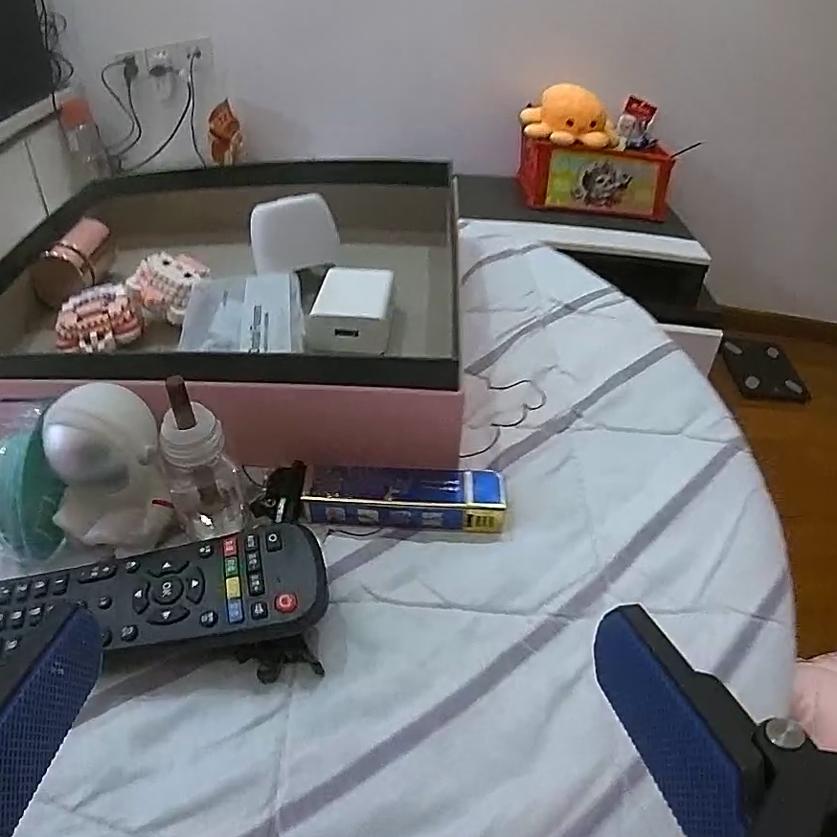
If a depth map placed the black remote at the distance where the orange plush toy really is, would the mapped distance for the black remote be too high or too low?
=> Too high
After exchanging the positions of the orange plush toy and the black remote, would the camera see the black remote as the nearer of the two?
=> No
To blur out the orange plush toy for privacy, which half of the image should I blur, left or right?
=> Right
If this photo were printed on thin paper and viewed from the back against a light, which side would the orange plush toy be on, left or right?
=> Left
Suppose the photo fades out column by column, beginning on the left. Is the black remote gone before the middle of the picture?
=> Yes
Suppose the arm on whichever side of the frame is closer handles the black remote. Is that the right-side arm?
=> No
